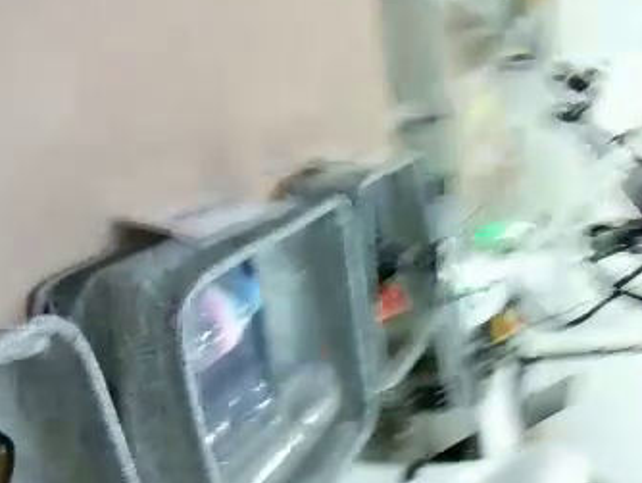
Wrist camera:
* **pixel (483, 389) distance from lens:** 224.4 cm.
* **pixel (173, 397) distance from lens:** 36.8 cm.
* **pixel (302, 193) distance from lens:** 70.8 cm.
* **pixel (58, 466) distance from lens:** 35.9 cm.
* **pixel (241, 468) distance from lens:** 53.0 cm.
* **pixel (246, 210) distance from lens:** 55.8 cm.
